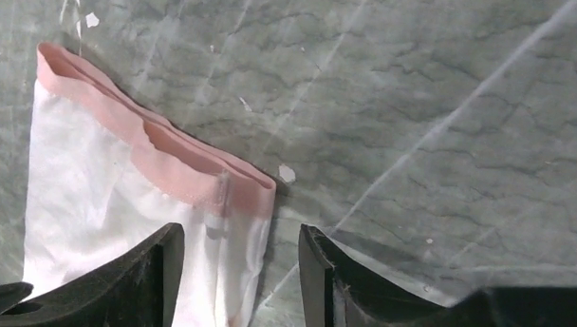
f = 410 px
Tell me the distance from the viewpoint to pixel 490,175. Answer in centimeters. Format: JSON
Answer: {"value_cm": 12.4}
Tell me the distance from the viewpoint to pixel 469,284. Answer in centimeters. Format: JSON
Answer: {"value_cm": 13.7}
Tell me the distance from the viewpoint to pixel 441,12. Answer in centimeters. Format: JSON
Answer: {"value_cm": 11.7}
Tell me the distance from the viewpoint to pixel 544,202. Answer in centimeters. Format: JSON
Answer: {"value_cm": 12.0}
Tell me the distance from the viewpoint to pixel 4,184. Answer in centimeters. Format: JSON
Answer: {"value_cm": 27.0}
